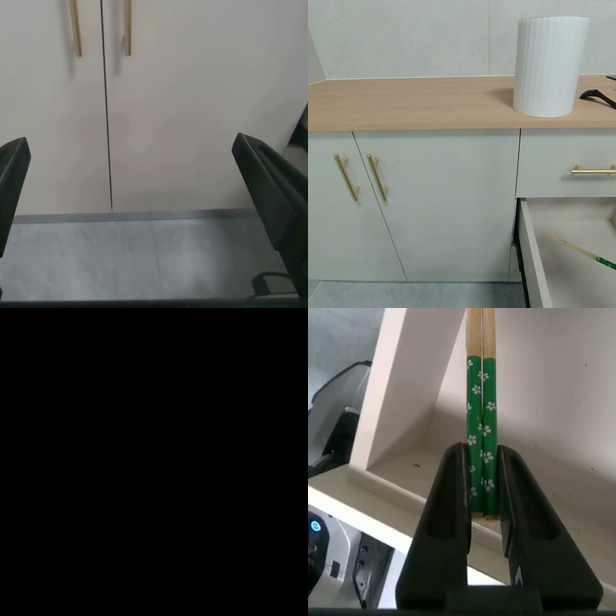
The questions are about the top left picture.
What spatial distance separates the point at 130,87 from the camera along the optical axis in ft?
1.708

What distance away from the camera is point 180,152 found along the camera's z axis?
64.4 centimetres

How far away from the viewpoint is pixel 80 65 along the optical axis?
477mm

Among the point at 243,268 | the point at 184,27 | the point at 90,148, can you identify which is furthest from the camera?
the point at 243,268

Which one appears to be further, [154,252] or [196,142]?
[154,252]

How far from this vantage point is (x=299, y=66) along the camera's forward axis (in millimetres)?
544

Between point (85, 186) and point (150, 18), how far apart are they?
0.406 m

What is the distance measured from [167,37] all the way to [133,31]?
0.058 meters

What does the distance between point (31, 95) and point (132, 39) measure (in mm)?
212

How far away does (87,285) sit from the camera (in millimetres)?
695

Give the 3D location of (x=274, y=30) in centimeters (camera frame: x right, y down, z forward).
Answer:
(19.8, -20.6, 49.3)

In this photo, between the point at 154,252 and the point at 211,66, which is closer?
the point at 211,66

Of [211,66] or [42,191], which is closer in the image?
[211,66]

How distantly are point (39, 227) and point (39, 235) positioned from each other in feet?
0.098

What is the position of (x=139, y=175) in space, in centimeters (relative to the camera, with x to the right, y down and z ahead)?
(-3.7, 5.3, 67.5)

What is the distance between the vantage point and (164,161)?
2.149ft

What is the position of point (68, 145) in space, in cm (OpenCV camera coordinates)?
(-18.4, -1.9, 58.3)

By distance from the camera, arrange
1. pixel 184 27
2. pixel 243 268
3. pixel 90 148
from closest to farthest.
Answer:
pixel 184 27 → pixel 90 148 → pixel 243 268

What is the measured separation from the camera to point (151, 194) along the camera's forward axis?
0.726 meters

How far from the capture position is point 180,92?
0.543 metres

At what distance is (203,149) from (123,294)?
0.413 metres

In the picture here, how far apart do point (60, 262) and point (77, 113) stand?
1.440ft

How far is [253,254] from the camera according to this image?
2.652 feet
